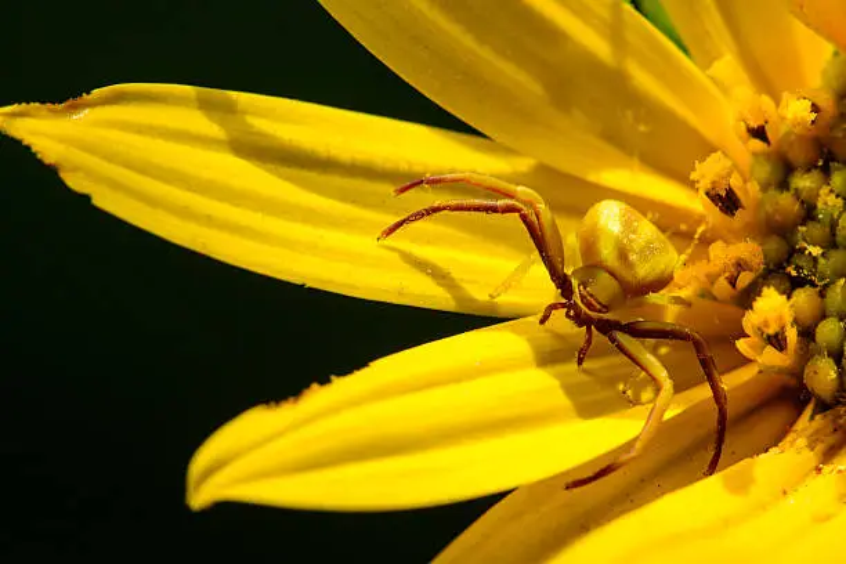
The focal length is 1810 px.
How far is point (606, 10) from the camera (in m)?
0.087
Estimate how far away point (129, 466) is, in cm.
9.6
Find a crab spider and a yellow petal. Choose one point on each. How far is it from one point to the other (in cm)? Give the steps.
Crab spider: pixel (597, 286), depth ≈ 8.7 cm
Yellow petal: pixel (441, 422), depth ≈ 8.1 cm
Gap in the image plane ≈ 1.0 cm
Depth gap = 8.7 - 8.1 = 0.6 cm
Distance = sqrt(gap in the image plane^2 + depth gap^2) = sqrt(1.0^2 + 0.6^2) = 1.2 cm
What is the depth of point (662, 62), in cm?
8.9
